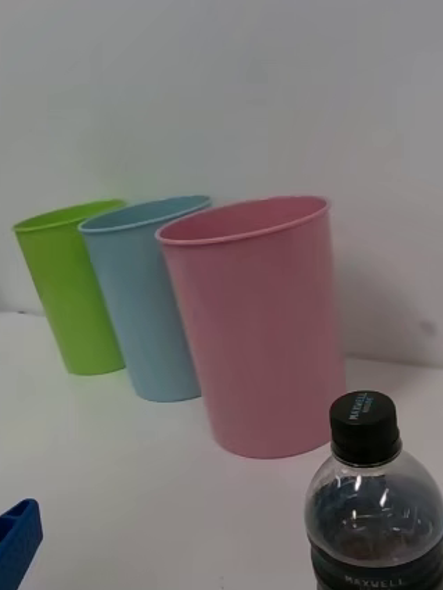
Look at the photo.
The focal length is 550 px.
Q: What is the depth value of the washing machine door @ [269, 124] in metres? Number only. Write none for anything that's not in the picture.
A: none
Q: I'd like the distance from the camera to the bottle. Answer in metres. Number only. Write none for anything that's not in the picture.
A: 0.230
